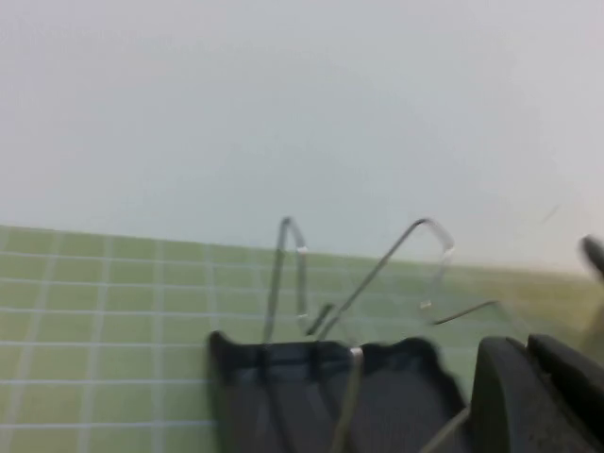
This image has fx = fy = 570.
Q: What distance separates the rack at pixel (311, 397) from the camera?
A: ~0.470 metres.
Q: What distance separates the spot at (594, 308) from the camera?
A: ~0.681 metres.
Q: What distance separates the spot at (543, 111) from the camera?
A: ~0.575 metres.
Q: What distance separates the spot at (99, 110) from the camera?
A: ~0.539 metres.
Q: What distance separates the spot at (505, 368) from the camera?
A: ~0.095 metres.
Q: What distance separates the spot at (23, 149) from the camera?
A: ~0.558 metres.
